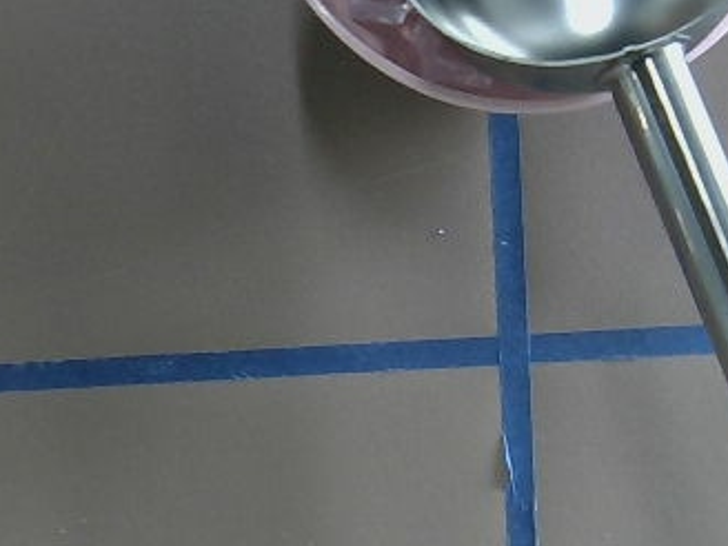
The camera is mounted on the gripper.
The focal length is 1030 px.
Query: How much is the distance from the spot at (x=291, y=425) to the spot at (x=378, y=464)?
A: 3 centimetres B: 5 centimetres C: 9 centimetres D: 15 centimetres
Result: A: 3 centimetres
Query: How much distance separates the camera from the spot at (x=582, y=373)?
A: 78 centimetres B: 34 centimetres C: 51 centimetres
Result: B: 34 centimetres
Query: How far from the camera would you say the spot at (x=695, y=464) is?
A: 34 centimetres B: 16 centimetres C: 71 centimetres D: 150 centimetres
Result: A: 34 centimetres
